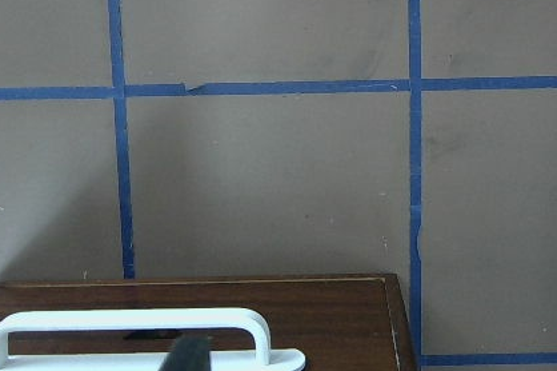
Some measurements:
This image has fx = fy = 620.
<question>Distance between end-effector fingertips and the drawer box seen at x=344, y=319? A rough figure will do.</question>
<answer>0.29 meters.</answer>
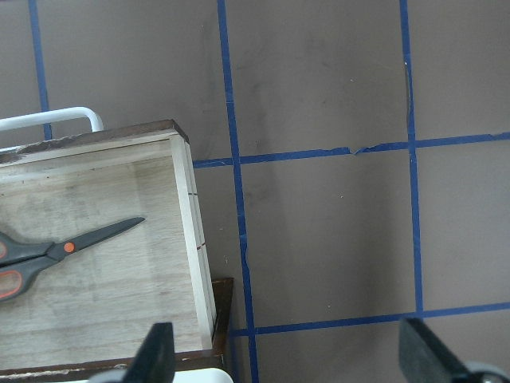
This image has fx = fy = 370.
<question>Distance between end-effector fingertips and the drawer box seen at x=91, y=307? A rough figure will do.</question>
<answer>0.30 meters.</answer>
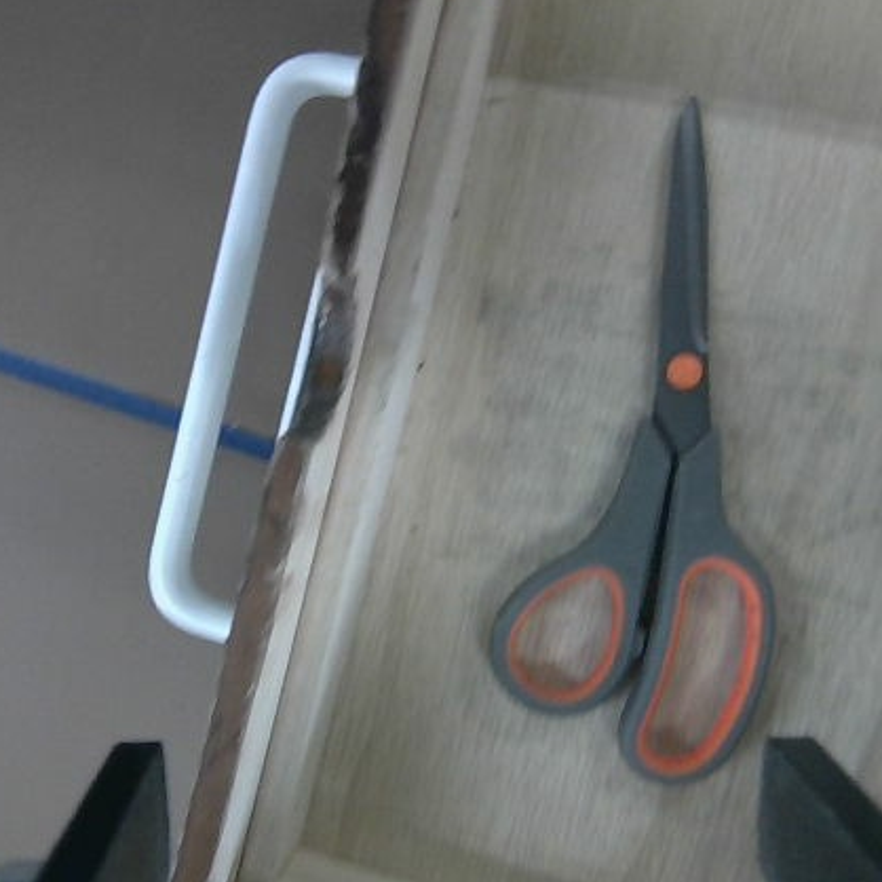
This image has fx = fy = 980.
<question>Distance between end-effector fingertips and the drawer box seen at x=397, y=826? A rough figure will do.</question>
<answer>0.15 meters.</answer>
